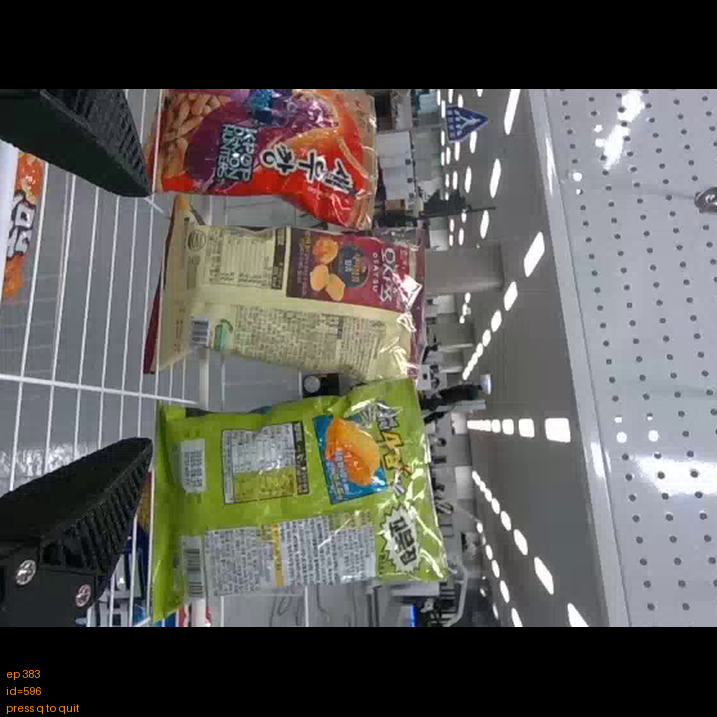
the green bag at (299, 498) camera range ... 391 mm.
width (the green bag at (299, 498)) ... 139 mm.
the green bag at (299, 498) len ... 224 mm.
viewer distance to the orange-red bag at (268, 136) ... 451 mm.
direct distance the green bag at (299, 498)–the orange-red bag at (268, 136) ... 310 mm.
